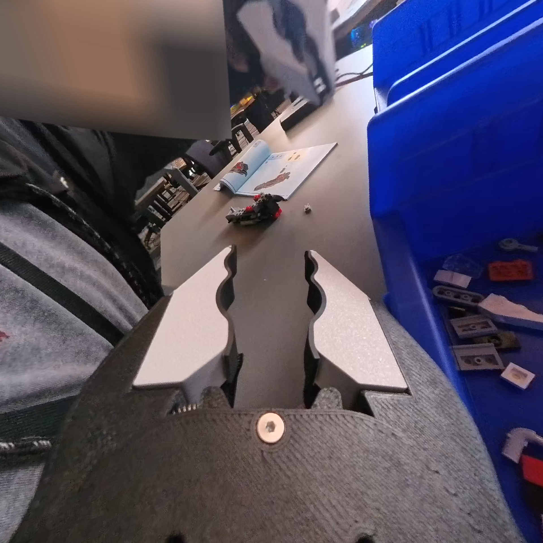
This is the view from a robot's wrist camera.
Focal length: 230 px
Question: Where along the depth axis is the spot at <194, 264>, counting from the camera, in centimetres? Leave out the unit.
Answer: 39.5

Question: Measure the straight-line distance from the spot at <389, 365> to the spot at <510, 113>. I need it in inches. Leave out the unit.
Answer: 4.7

